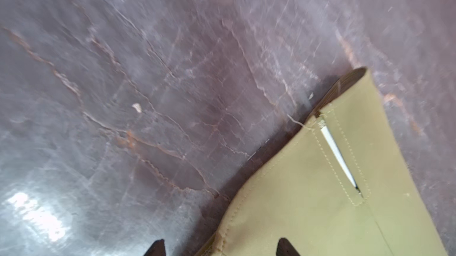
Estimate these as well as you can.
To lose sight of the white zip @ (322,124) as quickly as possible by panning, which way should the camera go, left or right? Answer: left
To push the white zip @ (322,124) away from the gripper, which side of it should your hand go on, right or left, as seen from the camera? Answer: left
